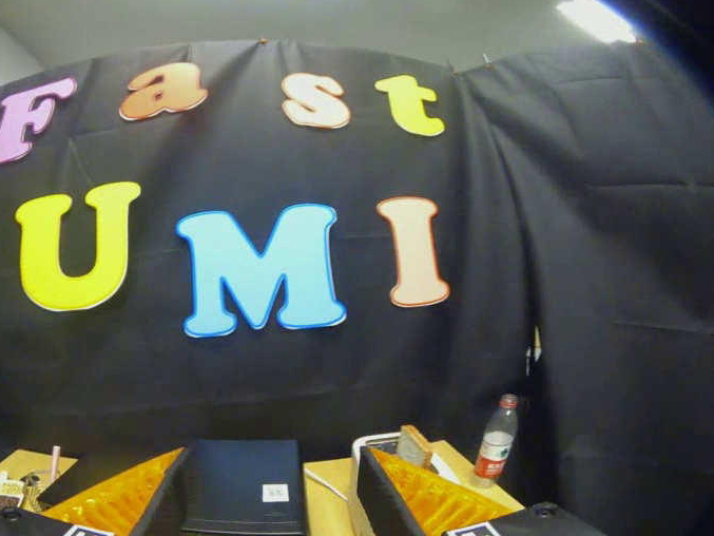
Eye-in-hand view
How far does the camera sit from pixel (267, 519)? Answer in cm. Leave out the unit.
25.9
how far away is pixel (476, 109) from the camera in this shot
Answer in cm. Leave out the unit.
103.4
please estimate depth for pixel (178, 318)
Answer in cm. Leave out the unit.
65.9
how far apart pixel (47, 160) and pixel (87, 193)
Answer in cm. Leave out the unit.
20.5
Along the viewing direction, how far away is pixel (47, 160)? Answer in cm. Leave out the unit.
56.9
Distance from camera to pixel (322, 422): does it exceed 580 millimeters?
yes
